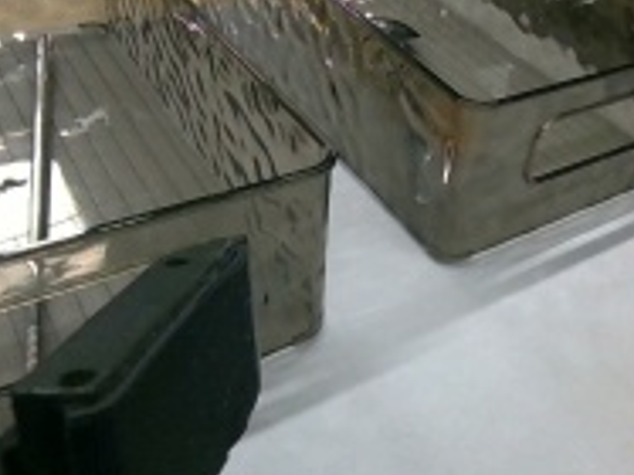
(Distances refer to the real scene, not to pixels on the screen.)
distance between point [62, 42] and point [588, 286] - 12 inches.
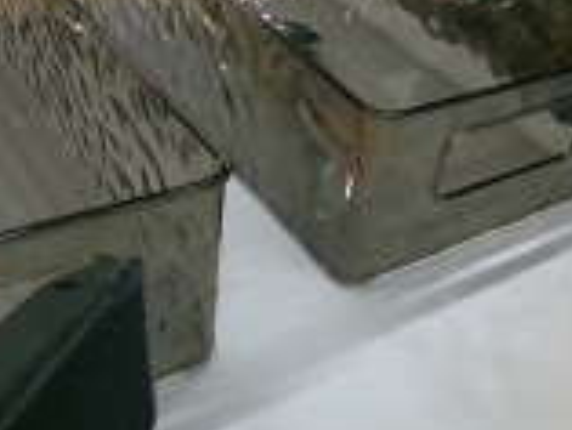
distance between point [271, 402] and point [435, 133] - 4 inches.
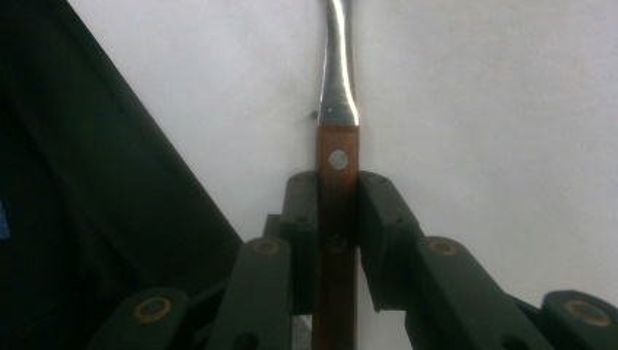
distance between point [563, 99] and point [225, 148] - 5 inches.
